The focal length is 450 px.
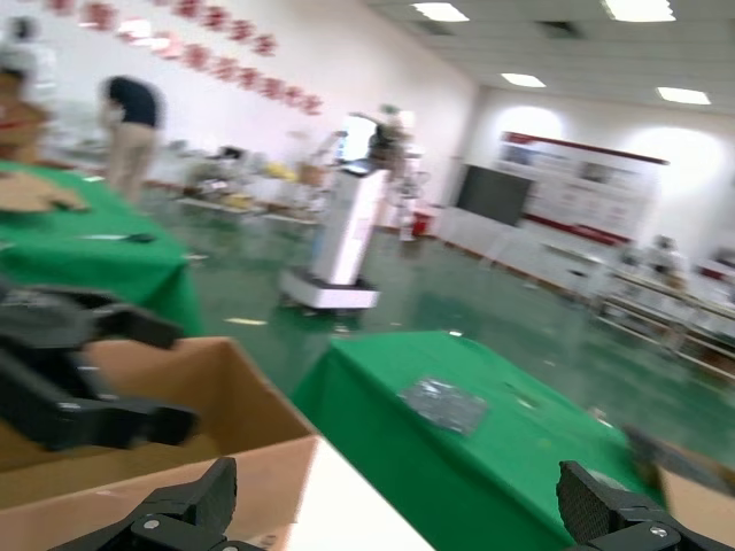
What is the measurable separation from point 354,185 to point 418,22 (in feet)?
13.986

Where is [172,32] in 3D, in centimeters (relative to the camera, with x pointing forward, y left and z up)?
(504.9, 223.3, 278.9)

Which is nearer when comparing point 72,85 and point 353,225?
point 353,225

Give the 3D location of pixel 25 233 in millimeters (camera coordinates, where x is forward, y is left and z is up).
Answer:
(1196, 925, 121)

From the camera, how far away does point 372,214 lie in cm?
341.8

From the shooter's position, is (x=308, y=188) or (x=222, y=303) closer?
(x=222, y=303)

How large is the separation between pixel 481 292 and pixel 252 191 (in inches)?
126.63

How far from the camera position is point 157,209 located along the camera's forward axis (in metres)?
4.965

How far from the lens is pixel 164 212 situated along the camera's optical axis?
16.252ft

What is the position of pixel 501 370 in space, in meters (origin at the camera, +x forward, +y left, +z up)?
(1.407, -0.411, -0.287)

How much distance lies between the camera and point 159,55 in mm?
5049

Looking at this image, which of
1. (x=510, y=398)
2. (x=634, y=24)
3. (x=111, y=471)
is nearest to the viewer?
(x=111, y=471)

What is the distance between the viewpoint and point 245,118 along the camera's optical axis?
575.1cm

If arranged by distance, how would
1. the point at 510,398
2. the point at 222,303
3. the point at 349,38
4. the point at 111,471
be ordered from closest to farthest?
1. the point at 111,471
2. the point at 510,398
3. the point at 222,303
4. the point at 349,38

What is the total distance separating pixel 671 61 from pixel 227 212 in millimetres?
5436

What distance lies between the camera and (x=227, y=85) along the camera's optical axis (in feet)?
18.146

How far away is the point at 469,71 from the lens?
7.375 metres

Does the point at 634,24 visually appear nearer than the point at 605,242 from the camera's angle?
Yes

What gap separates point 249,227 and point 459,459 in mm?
4900

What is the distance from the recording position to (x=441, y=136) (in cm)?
754.8

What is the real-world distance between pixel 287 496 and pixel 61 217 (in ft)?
4.477

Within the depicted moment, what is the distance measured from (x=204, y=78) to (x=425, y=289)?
11.977 ft

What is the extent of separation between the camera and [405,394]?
103.6cm
